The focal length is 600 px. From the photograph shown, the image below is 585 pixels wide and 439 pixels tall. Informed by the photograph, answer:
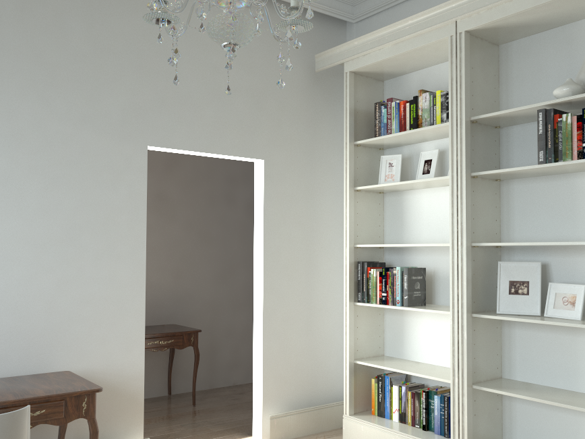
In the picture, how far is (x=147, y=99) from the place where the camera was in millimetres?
3783

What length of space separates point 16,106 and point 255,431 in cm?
268

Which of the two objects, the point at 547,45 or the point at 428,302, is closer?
the point at 547,45

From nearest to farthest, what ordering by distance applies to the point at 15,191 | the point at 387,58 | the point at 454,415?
1. the point at 15,191
2. the point at 454,415
3. the point at 387,58

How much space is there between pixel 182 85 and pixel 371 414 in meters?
2.61

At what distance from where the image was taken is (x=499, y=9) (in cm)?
336

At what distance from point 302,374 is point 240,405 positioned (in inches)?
39.5

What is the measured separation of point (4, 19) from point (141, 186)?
119 centimetres

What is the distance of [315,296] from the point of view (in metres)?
4.57

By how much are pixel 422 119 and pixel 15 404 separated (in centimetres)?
291

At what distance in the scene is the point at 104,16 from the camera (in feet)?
11.9

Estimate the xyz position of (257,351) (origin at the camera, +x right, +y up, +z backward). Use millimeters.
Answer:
(-251, -953, -4290)

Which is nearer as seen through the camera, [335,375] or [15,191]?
[15,191]

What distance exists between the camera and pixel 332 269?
4688 millimetres

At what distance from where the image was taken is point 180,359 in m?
5.62

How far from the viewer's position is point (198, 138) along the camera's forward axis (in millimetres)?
3997

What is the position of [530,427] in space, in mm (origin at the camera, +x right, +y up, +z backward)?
(1389, -1214, -3512)

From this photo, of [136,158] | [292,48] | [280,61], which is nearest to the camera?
[280,61]

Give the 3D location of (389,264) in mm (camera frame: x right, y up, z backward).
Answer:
(714, -329, -4431)

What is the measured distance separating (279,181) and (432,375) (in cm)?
172

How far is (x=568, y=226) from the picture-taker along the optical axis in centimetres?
339

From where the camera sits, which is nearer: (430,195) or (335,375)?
(430,195)

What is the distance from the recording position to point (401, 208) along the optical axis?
4363 mm
